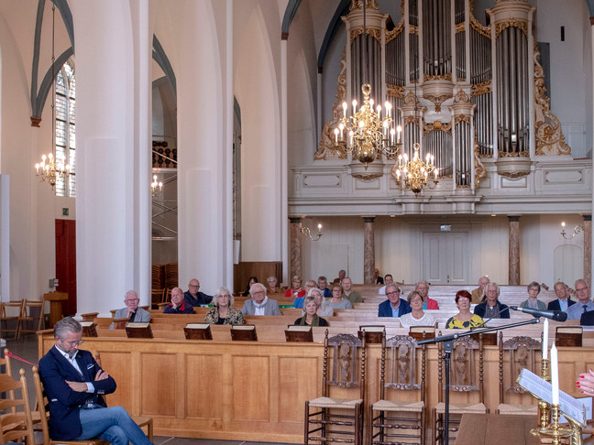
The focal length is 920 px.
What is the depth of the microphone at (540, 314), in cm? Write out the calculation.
Edges: (518, 309), (567, 314)
Real span across the view: about 17.8 cm
Span in pixels = sqrt((567 - 518)^2 + (314 - 309)^2) = 49 px
Depth = focal length * real span / span in pixels = 920 * 17.8 / 49 = 334.2 cm
